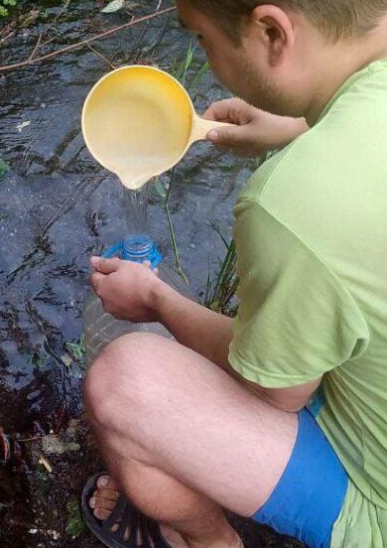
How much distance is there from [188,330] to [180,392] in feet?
0.62

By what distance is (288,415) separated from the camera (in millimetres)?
1613

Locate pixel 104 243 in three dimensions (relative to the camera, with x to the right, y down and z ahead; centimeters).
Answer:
(-30, -10, 271)

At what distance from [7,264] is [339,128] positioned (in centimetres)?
162

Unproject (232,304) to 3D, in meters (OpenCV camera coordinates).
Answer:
(0.13, 0.10, 2.57)

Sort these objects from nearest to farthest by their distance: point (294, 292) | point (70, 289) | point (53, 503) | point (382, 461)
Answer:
point (294, 292) → point (382, 461) → point (53, 503) → point (70, 289)

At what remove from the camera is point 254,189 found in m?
1.29

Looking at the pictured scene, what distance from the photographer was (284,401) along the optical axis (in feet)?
5.08

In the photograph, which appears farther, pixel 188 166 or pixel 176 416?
pixel 188 166

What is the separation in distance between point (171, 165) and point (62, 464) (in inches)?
34.4

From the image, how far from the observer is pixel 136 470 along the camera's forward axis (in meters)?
1.68

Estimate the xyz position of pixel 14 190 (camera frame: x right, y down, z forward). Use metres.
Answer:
(-0.62, -0.29, 2.82)

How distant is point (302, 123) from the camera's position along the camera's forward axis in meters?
2.18

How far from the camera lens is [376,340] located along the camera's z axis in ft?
4.36

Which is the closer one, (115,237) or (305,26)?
(305,26)

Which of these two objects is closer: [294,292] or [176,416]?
[294,292]

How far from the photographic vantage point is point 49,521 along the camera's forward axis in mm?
2095

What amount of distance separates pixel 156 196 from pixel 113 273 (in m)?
1.02

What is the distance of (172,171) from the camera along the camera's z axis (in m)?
2.93

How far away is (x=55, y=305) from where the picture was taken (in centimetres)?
254

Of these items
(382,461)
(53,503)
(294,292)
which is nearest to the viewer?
(294,292)

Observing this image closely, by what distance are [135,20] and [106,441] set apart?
89.2 inches

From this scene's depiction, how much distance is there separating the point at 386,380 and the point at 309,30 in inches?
25.4
